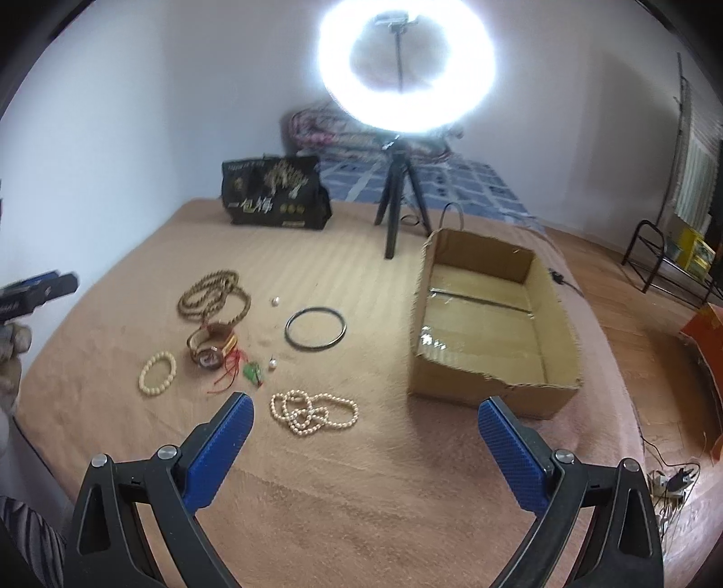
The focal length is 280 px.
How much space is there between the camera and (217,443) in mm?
73

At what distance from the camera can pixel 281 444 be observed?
0.713 ft

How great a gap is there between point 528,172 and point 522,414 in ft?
5.564

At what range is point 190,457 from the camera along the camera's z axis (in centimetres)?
6.2

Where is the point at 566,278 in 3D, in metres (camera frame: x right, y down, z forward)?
(0.402, -0.071, 0.441)

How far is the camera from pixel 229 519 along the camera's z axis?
0.527ft

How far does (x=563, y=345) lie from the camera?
0.244 m

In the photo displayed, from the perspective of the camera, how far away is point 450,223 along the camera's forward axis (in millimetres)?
562

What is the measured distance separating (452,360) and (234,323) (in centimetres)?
26.2

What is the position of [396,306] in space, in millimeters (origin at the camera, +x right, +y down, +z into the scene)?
(41, -9, 355)

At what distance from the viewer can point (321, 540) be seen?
0.157 m

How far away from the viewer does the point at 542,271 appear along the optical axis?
335 mm

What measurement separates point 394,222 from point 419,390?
0.296 m

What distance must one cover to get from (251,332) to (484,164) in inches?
60.67

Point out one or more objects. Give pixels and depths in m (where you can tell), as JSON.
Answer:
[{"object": "green charm", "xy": [246, 369], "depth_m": 0.275}, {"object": "cardboard box", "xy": [490, 317], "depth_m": 0.335}, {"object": "pearl strand", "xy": [313, 413]}, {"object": "black bangle", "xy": [315, 328]}]

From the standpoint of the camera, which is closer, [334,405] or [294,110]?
[334,405]

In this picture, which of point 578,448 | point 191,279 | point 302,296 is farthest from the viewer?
point 191,279

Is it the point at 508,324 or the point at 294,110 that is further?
the point at 294,110
